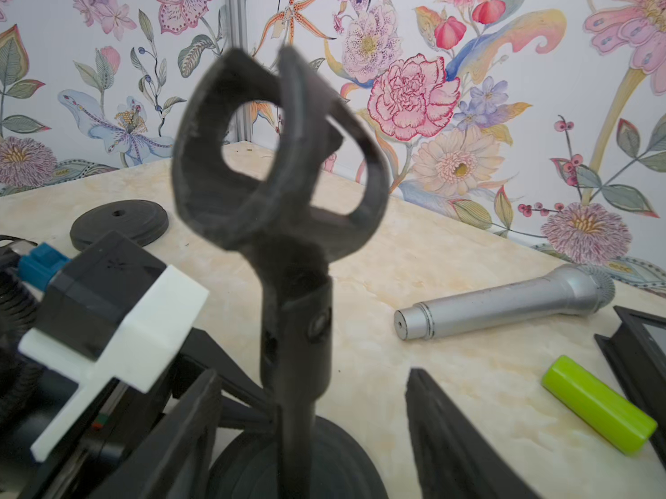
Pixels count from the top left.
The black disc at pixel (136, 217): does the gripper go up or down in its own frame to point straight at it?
Down
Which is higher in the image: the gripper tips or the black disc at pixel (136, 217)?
The black disc at pixel (136, 217)
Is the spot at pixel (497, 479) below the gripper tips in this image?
Yes
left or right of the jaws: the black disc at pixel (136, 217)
Left
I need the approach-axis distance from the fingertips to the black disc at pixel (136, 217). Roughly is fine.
30 centimetres
